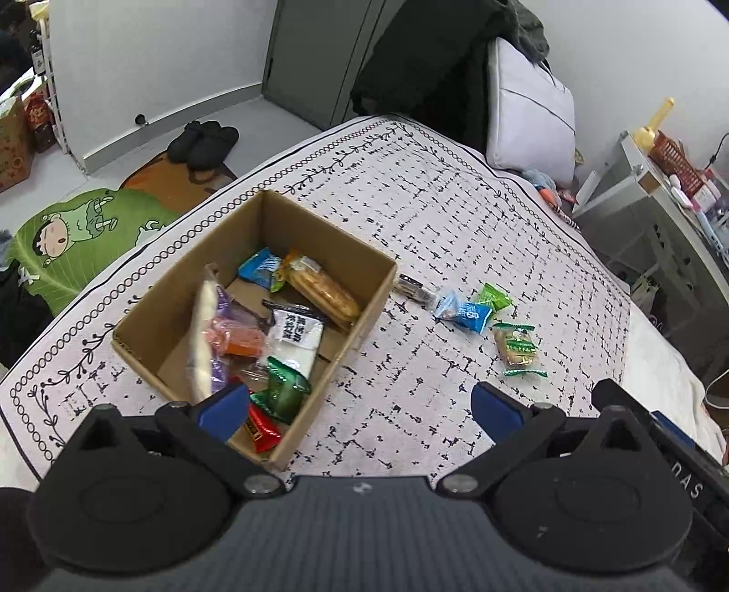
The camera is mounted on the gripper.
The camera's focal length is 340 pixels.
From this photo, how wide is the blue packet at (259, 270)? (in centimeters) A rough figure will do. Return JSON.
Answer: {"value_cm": 4}
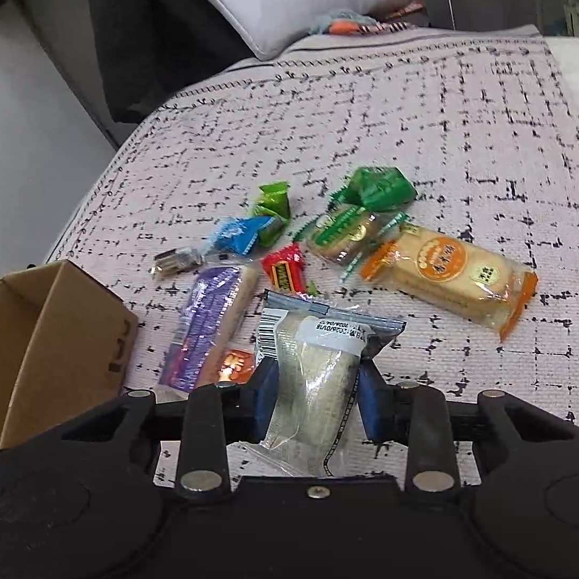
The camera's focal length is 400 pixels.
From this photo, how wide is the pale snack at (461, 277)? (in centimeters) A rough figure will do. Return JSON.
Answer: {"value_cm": 4}
